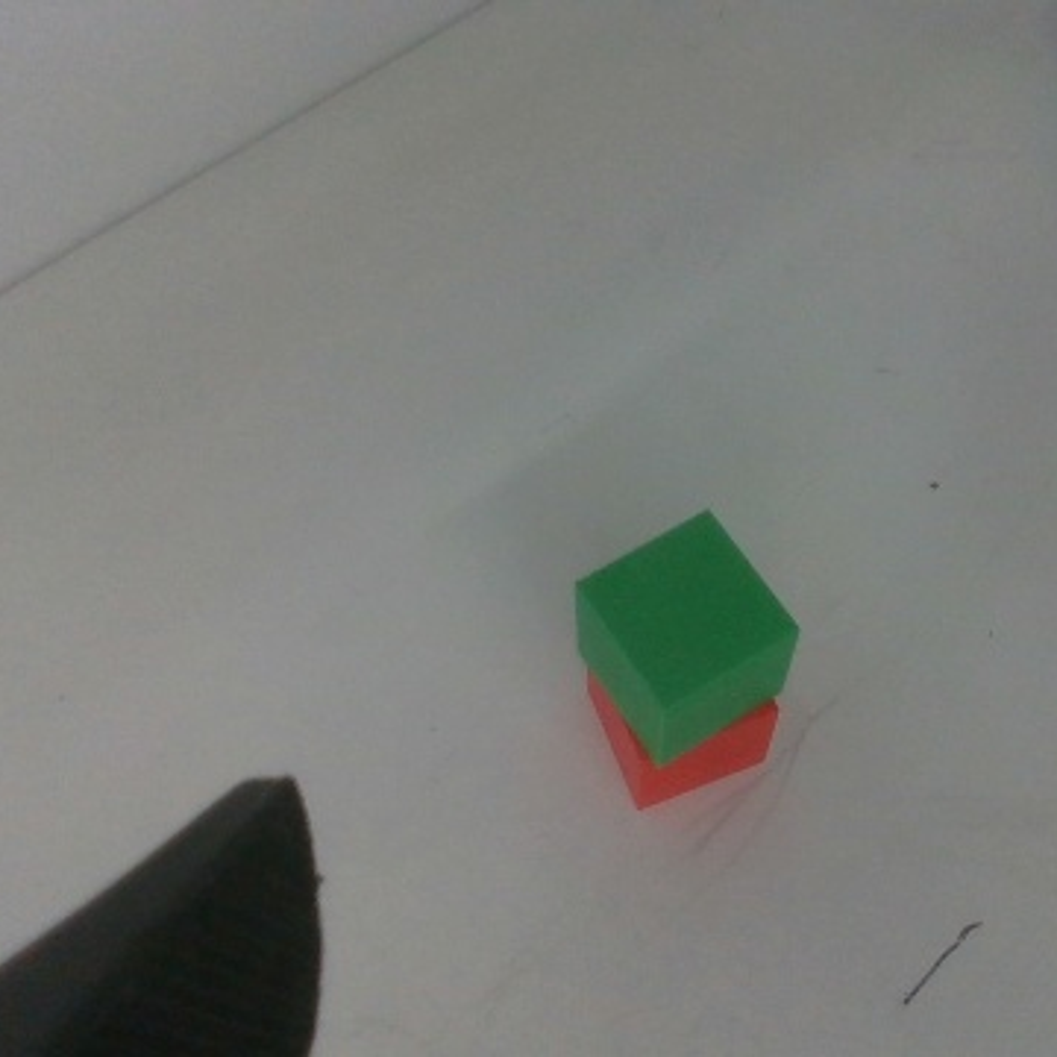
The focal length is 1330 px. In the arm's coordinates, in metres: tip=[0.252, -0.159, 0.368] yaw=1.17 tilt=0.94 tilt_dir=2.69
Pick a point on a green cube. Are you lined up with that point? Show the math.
Green cube: at (685, 615)
Where the gripper would land, going straight down: below the picture
Offset right in the picture ≈ 0.009 m
Offset up in the picture ≈ 0.160 m
Picture right, in the arm's axes = (cos(yaw), sin(yaw)) = (cos(1.17), sin(1.17)) = (0.390, 0.921)
Picture up, in the arm's axes = (-sin(yaw), cos(yaw)) = (-0.921, 0.390)
Move = offset right × picture right + offset up × picture up = 0.009 × (0.390, 0.921) + 0.160 × (-0.921, 0.390) = (-0.144, 0.071) m
Goal = tip + move = (0.252, -0.159) + (-0.144, 0.071) = (0.108, -0.088) m
Length of the move = √((-0.144)² + 0.071²) = 0.161 m
Lined up (within 0.02 m)? 0.161 ≥ 0.02, so no
